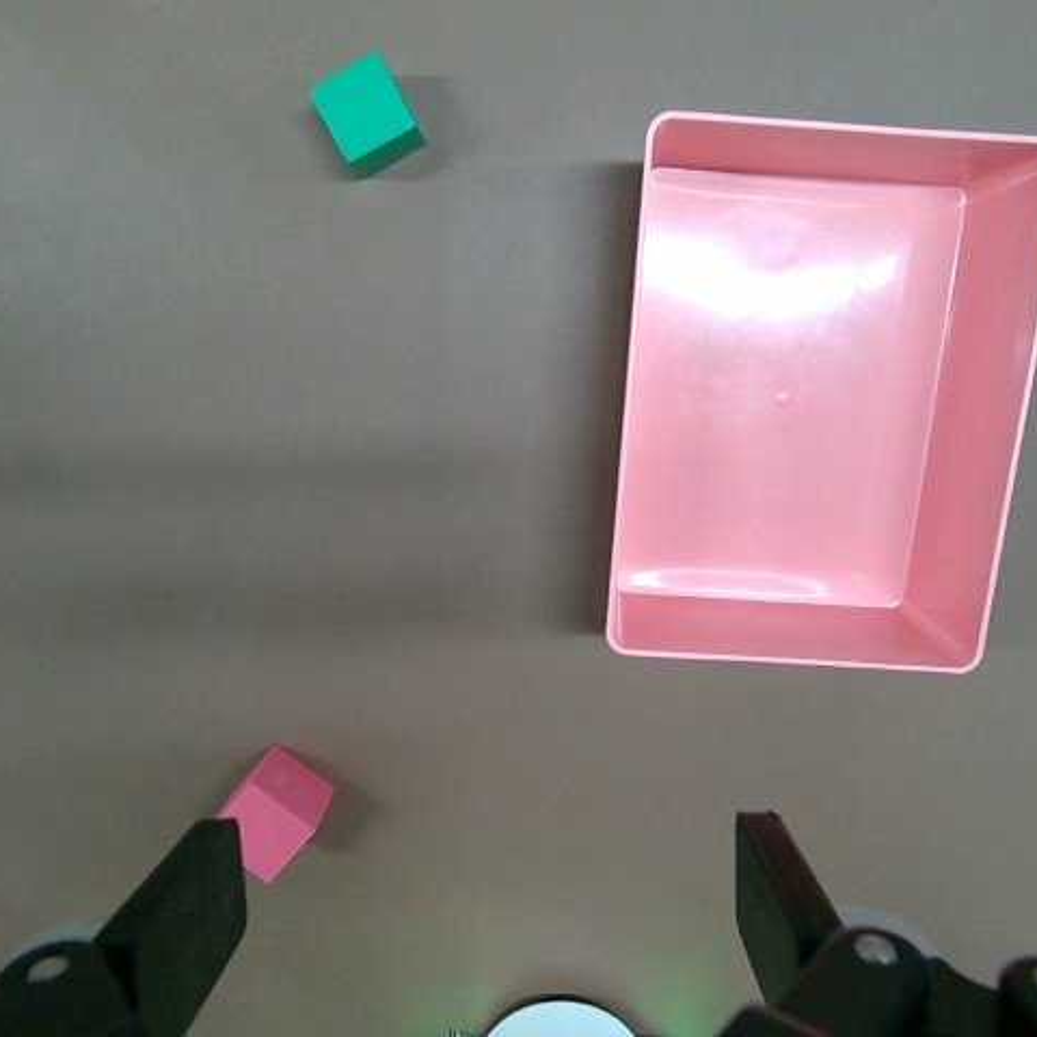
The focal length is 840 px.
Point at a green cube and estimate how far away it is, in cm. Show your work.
Location: (370, 119)
Edge pixels: (333, 135), (403, 96)
Size in pixels = sqrt((403 - 333)^2 + (135 - 96)^2) = 80 px
True size ≈ 4.9 cm
Depth = focal length * true size / size in pixels = 840 * 4.9 / 80 = 51.5 cm
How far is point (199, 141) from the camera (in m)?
0.555
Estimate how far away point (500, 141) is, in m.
0.554
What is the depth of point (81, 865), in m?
0.682
